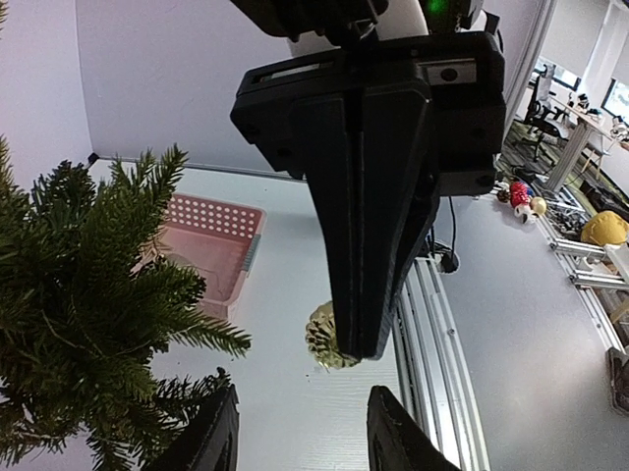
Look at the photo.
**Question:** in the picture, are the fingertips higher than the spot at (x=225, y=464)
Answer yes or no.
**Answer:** Yes.

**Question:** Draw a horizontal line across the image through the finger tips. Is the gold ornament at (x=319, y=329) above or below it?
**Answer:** Above.

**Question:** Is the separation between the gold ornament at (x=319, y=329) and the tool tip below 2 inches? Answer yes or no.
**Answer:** Yes.

